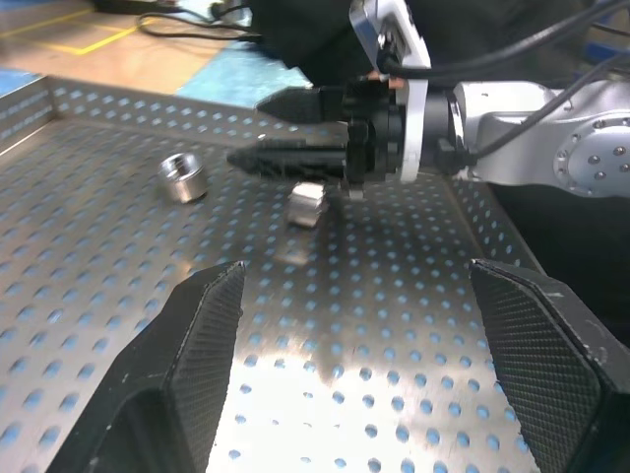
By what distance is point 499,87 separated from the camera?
222 mm

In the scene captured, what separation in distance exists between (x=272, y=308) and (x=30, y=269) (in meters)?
0.139

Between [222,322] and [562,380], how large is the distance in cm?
6.7

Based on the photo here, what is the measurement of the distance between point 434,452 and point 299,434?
61mm

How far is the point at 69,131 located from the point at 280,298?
0.272 meters

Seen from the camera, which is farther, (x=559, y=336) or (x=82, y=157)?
(x=82, y=157)

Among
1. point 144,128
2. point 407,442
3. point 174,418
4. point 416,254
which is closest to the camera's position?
point 174,418

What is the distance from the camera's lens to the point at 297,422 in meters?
0.172

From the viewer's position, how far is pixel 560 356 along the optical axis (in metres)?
0.067

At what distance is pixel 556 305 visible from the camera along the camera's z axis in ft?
0.236

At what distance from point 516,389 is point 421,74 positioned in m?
0.158

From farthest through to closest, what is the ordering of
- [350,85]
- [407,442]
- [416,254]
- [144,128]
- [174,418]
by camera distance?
[144,128], [416,254], [350,85], [407,442], [174,418]

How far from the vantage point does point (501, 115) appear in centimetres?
21.1

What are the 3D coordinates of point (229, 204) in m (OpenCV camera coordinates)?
(-0.064, -0.026, 0.295)

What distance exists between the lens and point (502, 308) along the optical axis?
8.7 centimetres

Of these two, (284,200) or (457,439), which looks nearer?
(457,439)

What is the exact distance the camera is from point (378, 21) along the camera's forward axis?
0.187 metres

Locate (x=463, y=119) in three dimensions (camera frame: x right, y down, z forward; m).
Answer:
(0.086, -0.068, 0.220)

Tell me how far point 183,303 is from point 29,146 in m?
0.337

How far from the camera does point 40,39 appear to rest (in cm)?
54.0

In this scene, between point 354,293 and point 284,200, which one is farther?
point 284,200

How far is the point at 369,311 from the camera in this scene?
23.2 centimetres

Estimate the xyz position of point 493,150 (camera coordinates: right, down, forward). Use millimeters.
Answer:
(100, -49, 211)
